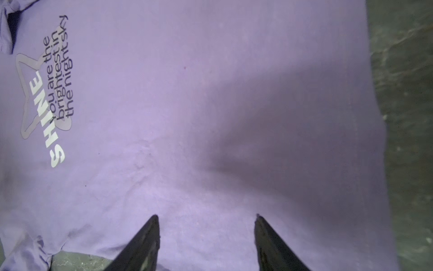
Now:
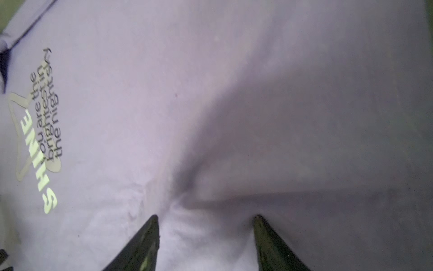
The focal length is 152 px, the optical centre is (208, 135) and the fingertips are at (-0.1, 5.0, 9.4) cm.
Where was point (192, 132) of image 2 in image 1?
[199, 99]
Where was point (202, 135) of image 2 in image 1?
[208, 103]
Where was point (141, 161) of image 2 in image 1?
[149, 121]
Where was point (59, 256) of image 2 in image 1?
[64, 204]
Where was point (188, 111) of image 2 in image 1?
[196, 82]
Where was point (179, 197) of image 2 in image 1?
[187, 151]
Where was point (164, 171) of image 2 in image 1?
[171, 130]
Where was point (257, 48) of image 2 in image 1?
[254, 40]
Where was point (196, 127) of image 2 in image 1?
[203, 95]
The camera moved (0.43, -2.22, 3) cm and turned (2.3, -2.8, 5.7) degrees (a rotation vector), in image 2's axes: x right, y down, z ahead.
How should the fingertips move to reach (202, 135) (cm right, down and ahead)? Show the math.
Same point in image 1: (208, 103)
Lens distortion: small, but non-square pixels can throw off triangulation
Depth: about 10.9 cm
Right of the camera = (x - centre x) * depth / focal length = (202 - 208) * 10.9 / 152 = -0.4 cm
Down from the camera = (y - centre y) * depth / focal length = (135 - 135) * 10.9 / 152 = 0.0 cm
Offset = (right, down, depth) - fingertips = (-0.4, 0.0, 10.9) - (-0.1, 5.0, 9.4) = (-0.3, -5.0, 1.5) cm
Between the fingers? no
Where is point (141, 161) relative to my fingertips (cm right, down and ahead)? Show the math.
Same point in image 1: (149, 121)
Lens distortion: small, but non-square pixels can throw off triangulation
Depth: about 13.2 cm
Right of the camera: about -5.8 cm
Down from the camera: about 2.1 cm
Offset = (right, down, depth) - fingertips = (-5.8, 2.1, 13.2) - (-0.1, 5.0, 9.4) = (-5.7, -2.9, 3.8) cm
Between the fingers? no
